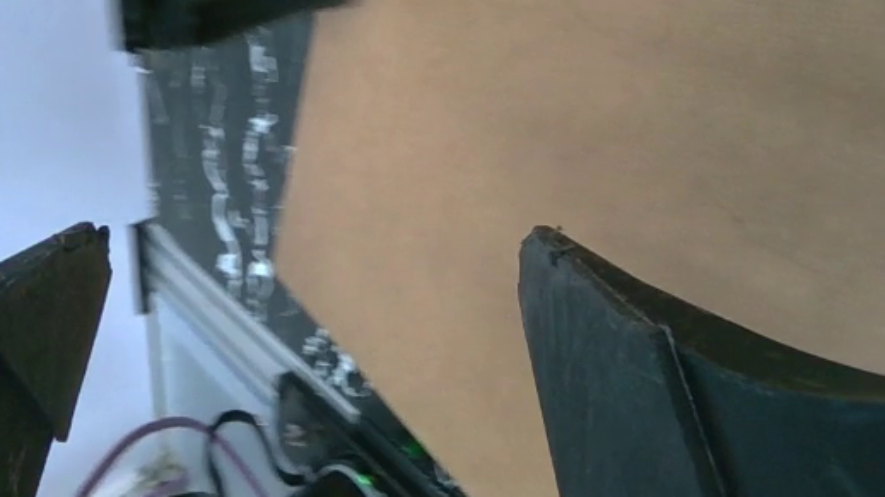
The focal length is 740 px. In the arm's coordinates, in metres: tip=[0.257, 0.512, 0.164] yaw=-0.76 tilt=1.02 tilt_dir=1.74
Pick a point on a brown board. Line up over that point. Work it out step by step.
Brown board: at (694, 48)
Going straight down, the gripper lands at: (675, 118)
Gap right in the image ~ 0.003 m
Gap up in the image ~ 0.023 m
Image right, in the arm's axes = (cos(yaw), sin(yaw)) = (cos(-0.76), sin(-0.76)) = (0.725, -0.689)
Image up, in the arm's axes = (-sin(yaw), cos(yaw)) = (0.689, 0.725)
Move = gap right * image right + gap up * image up = 0.003 * (0.725, -0.689) + 0.023 * (0.689, 0.725) = (0.018, 0.015) m
New position = tip + move = (0.257, 0.512) + (0.018, 0.015) = (0.275, 0.527) m
Distance to move = sqrt(0.018**2 + 0.015**2) = 0.023 m
Lined up to begin with (within 0.02 m)? 0.023 >= 0.02, so no
